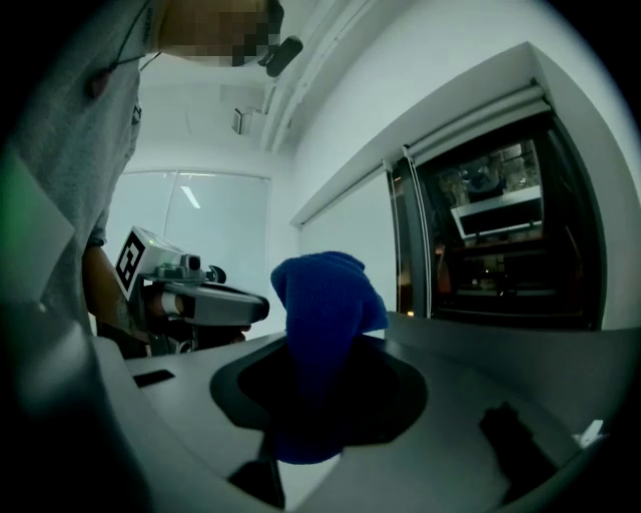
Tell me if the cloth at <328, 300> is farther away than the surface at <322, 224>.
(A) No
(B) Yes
A
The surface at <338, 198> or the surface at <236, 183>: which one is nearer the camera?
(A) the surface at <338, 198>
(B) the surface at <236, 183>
A
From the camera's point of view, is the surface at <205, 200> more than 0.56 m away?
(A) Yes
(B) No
A
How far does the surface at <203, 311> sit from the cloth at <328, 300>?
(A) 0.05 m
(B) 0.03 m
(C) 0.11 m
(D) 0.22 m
C
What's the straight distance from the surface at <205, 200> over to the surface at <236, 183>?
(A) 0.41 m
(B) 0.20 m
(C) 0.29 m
A
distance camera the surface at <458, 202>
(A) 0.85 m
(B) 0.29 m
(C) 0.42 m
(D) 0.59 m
D
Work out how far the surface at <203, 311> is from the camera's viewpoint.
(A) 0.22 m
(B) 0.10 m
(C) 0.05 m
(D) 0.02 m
B
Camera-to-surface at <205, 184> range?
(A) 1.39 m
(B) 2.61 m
A
